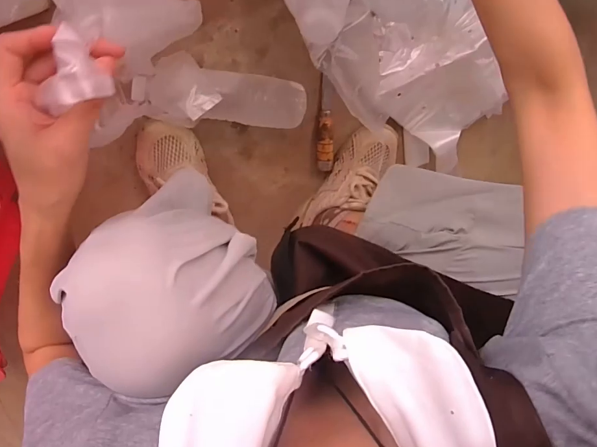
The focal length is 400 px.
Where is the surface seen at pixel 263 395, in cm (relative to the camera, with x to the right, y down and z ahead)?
(-1.5, 7.9, 17.0)

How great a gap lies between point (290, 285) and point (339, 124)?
32.0cm

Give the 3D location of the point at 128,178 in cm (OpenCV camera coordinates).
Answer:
(-24.9, -6.1, 54.5)

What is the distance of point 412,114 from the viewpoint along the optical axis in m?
0.605

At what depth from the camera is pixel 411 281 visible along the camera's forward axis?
0.916 ft

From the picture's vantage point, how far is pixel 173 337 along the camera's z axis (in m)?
0.196

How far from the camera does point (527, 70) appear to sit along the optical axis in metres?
0.237

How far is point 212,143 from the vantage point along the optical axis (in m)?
0.566

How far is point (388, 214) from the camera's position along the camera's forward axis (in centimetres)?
49.3

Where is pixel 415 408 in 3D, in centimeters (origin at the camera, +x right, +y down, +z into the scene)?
(5.3, 8.5, 16.2)

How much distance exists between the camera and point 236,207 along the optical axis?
2.092ft

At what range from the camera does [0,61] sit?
0.159 meters

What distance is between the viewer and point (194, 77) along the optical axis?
1.462 feet
